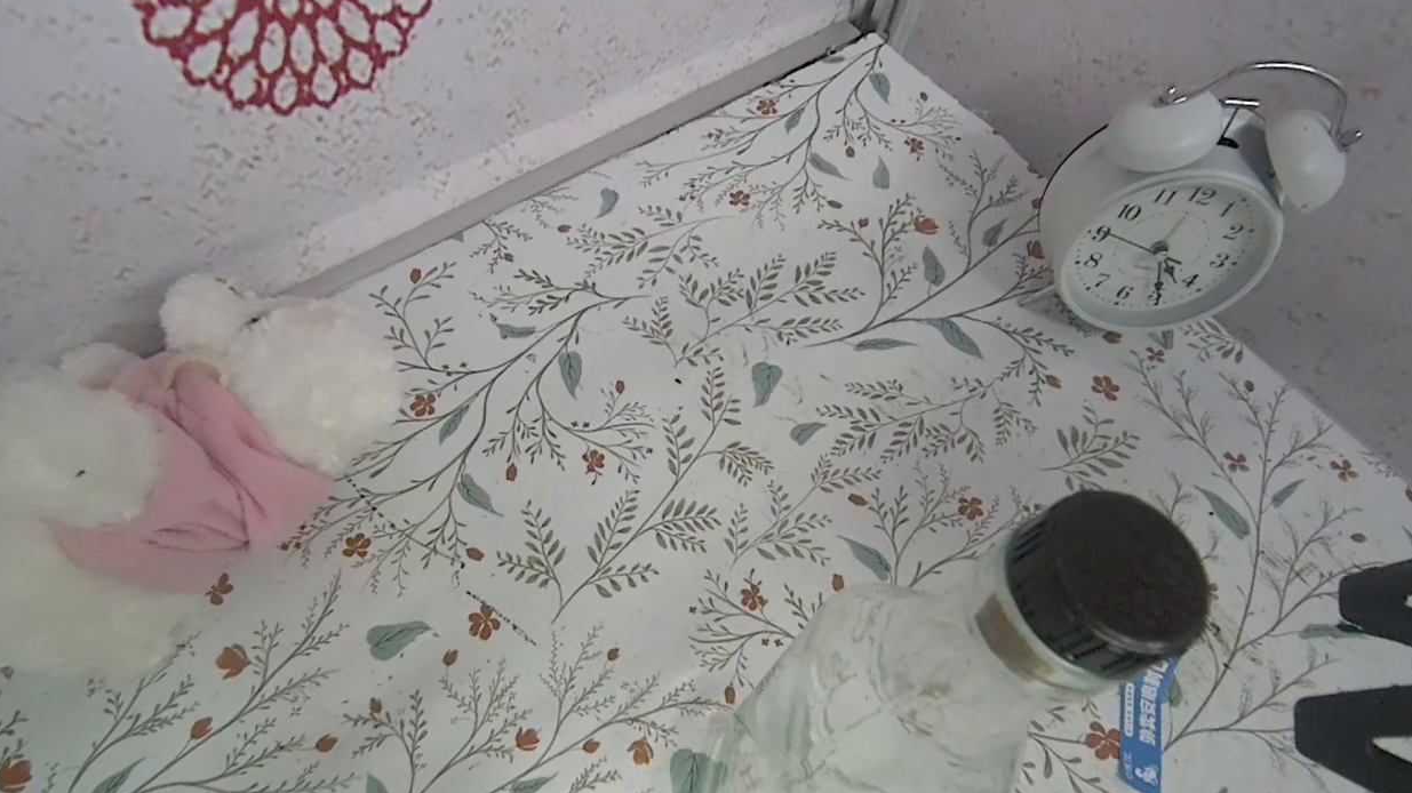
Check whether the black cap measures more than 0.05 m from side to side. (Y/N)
N.
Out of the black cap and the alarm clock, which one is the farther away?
The alarm clock.
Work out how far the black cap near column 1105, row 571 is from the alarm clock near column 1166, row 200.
0.394 m.
